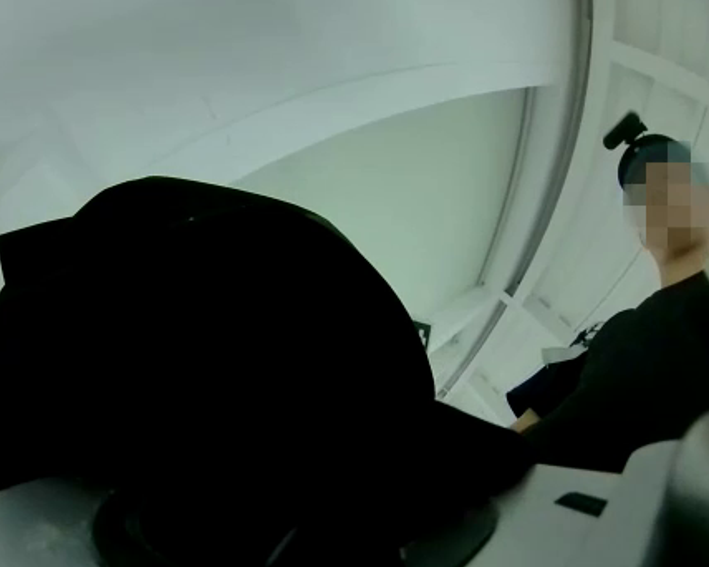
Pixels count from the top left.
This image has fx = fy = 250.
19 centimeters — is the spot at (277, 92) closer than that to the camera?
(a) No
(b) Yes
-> a
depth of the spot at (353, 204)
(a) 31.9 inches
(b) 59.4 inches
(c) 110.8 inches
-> a
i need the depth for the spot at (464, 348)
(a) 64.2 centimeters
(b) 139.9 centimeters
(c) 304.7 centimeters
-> c
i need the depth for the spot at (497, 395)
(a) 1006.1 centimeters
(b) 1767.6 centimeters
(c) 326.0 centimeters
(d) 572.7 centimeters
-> c
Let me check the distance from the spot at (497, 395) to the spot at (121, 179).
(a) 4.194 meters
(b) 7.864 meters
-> a
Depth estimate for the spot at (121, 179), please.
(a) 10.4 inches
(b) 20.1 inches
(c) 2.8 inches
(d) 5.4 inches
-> a
